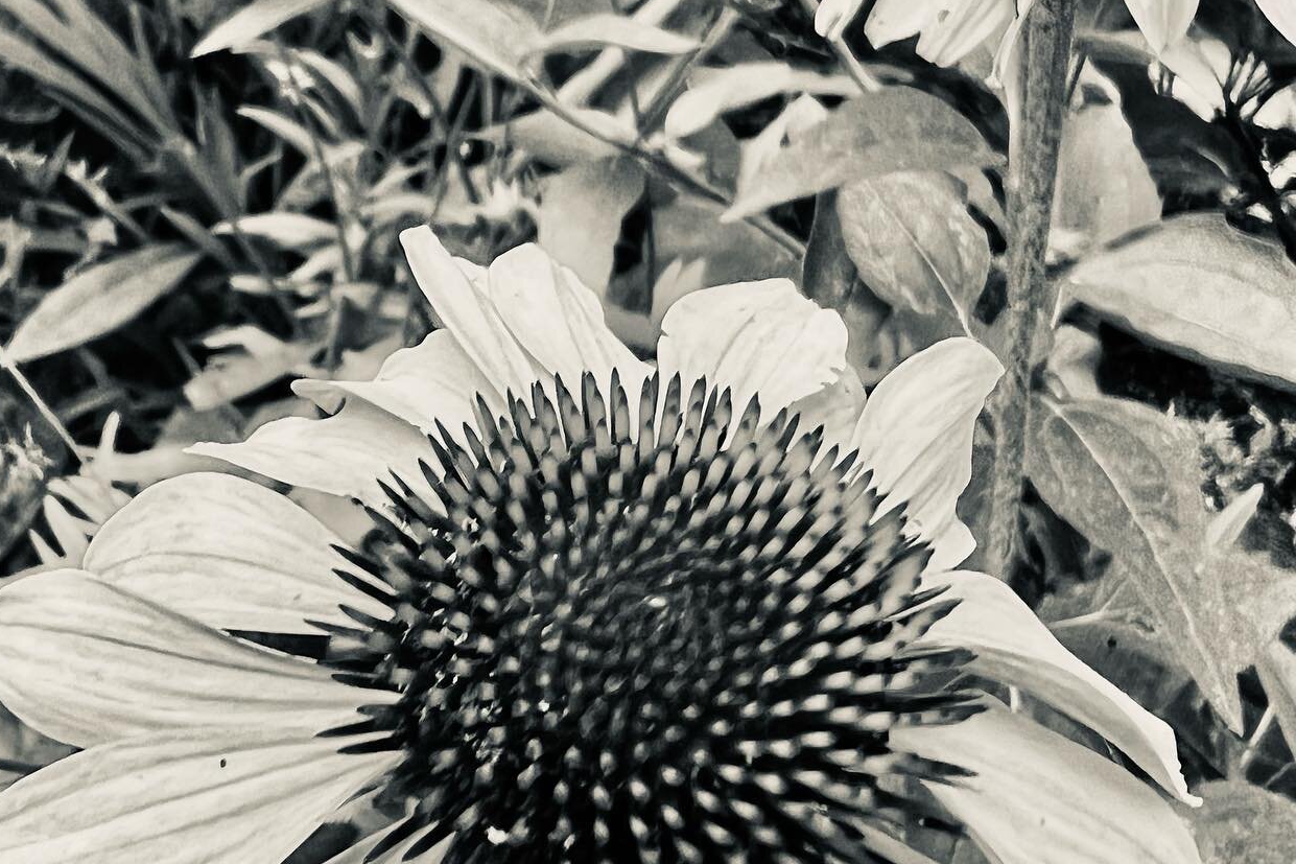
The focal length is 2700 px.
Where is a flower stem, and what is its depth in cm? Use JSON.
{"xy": [1028, 248], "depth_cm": 27.7}
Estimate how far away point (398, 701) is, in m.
0.242
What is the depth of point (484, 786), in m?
0.233
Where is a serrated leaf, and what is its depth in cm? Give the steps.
Pixel: (1143, 522)
Opposite edges: (1079, 398), (1240, 718)
Apparent size = √((1240 − 1079)² + (718 − 398)²) = 358 px
True size ≈ 3.6 cm
Distance = focal length × true size ÷ apparent size = 2700 × 3.6 ÷ 358 = 27.2 cm
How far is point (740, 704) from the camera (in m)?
0.235
